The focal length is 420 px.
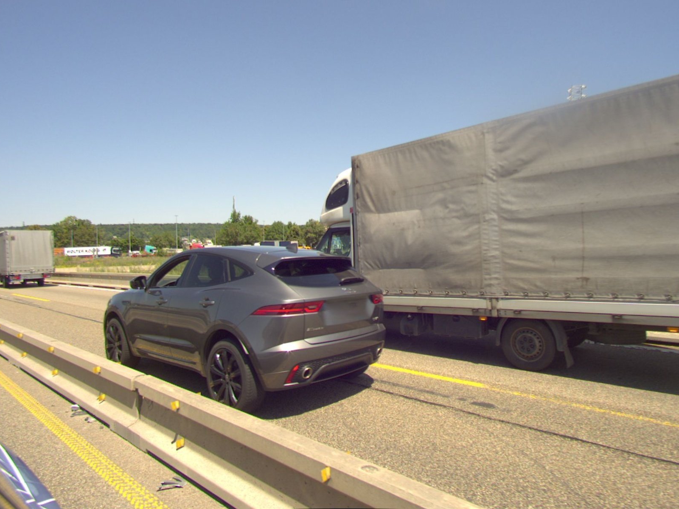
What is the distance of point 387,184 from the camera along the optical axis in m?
6.53

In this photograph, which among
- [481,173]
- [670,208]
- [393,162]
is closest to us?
[670,208]

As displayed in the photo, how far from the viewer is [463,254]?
225 inches

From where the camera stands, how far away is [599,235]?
467 centimetres

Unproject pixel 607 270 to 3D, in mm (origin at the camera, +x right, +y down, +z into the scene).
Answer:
(2997, 171, 4646)

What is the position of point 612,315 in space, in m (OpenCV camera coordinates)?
(3.03, 0.66, 4.62)

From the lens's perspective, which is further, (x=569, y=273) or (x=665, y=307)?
(x=569, y=273)

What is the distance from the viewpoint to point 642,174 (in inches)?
174

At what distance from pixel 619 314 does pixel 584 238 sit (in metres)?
0.88

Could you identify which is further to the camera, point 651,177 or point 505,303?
point 505,303

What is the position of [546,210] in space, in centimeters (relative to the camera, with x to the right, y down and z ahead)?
(249, -51, 501)

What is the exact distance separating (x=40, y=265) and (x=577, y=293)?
2805 cm

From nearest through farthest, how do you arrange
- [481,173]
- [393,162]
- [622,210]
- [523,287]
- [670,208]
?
1. [670,208]
2. [622,210]
3. [523,287]
4. [481,173]
5. [393,162]

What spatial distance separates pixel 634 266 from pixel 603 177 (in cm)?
99

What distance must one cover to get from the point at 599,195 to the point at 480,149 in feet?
4.93

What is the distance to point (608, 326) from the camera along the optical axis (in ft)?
15.6

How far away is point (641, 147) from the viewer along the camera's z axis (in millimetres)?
4395

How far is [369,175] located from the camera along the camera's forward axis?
23.3 feet

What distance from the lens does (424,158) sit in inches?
241

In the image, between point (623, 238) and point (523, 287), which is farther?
point (523, 287)

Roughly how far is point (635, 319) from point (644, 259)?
63cm

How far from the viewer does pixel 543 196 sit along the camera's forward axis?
16.5 feet

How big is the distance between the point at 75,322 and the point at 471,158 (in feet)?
33.2
